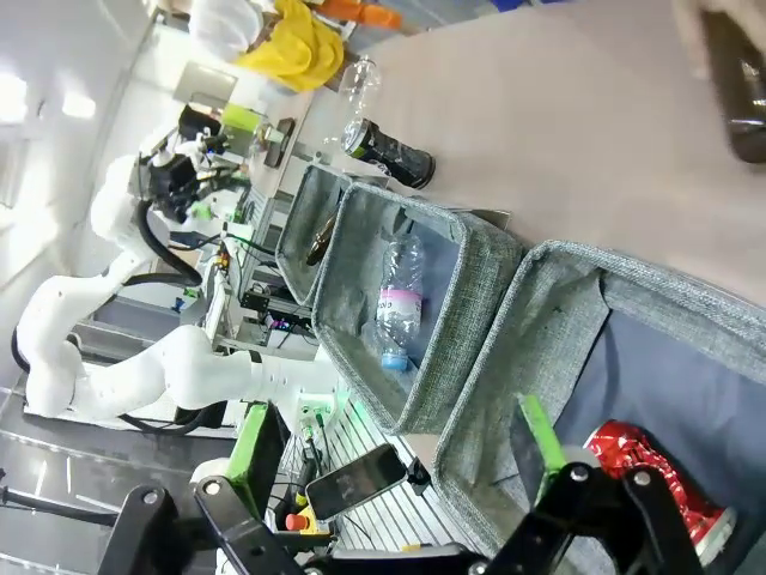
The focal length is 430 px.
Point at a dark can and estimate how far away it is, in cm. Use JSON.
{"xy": [408, 164], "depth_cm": 59.5}
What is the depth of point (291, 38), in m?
2.08
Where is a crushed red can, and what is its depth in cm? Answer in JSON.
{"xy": [620, 446], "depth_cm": 24.3}
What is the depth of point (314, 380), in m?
0.98
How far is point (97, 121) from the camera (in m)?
3.80
